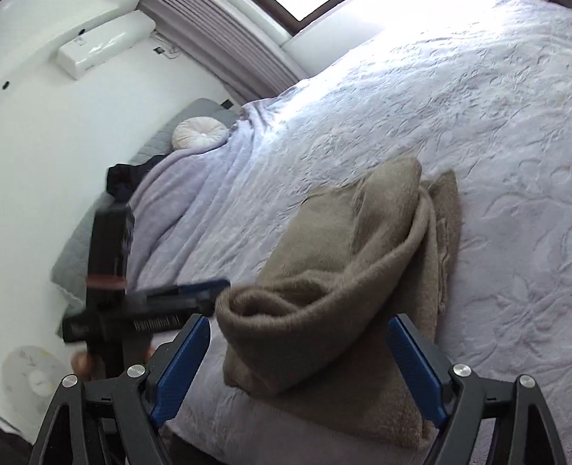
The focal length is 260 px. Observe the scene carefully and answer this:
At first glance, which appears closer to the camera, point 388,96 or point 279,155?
point 388,96

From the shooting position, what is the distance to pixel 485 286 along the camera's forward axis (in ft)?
0.485

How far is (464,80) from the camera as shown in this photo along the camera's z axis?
0.312 meters

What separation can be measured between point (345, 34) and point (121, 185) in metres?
1.769

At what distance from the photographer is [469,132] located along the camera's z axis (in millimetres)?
255

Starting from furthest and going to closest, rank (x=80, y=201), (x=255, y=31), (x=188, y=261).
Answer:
(x=255, y=31) → (x=80, y=201) → (x=188, y=261)

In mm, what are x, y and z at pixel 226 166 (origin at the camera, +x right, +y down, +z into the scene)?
(-269, -299, 1131)

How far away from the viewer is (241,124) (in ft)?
4.637

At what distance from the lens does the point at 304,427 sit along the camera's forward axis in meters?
0.182

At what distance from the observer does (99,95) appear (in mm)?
1371

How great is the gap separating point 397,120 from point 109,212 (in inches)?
17.88

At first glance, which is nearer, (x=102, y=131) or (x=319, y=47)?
(x=102, y=131)

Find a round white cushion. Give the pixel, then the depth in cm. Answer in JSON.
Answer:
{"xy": [200, 134], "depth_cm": 146.7}

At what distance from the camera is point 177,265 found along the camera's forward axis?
83.0 centimetres

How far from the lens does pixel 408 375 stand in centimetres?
7.9

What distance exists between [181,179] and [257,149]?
0.365m

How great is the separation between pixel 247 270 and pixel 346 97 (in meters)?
0.603

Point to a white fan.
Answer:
[34, 378]

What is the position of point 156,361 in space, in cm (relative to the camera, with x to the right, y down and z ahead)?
(-4.6, 4.4, 7.4)
